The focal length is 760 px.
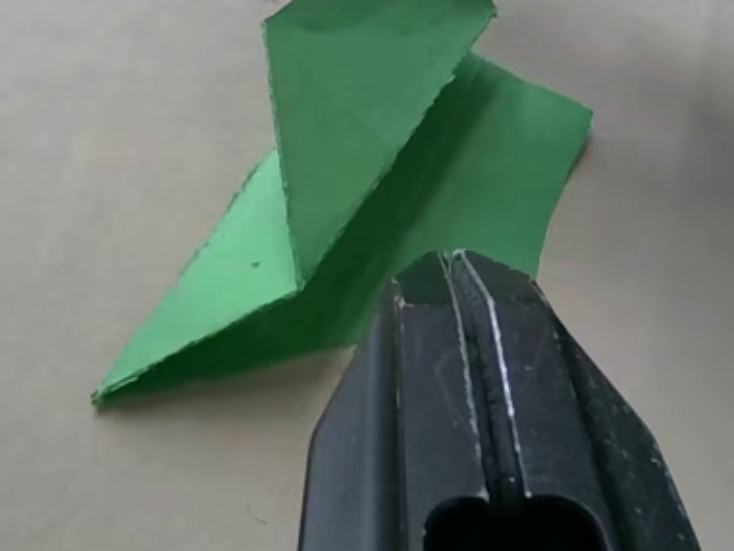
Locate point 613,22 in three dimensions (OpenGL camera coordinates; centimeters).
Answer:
(8.8, 9.1, -26.5)

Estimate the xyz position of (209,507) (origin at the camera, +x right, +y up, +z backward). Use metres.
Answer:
(-0.028, -0.040, -0.136)

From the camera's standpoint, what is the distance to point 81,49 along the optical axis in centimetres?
17.6

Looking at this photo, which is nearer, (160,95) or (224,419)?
(224,419)

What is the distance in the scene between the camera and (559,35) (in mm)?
249

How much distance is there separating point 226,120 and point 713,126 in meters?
0.17

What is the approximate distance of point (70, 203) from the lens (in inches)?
6.05

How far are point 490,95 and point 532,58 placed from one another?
0.098 ft

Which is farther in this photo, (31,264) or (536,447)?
(31,264)

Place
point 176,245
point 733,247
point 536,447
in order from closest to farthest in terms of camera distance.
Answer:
point 536,447 → point 176,245 → point 733,247

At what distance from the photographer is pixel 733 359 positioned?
20.0 cm

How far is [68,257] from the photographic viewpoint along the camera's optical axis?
148mm

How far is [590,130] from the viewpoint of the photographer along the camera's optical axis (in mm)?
229

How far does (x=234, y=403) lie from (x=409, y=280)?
2.92 inches

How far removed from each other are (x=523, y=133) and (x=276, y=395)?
0.11 m

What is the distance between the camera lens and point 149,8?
0.623 feet

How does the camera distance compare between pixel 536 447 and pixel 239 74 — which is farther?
pixel 239 74

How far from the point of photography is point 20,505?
12.5 centimetres

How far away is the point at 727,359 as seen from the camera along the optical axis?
7.83 inches

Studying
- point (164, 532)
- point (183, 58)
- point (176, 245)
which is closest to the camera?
point (164, 532)

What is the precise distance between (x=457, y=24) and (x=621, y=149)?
68 mm

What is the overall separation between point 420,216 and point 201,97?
6.0cm

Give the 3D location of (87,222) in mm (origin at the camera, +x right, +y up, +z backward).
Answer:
(-56, 11, -153)
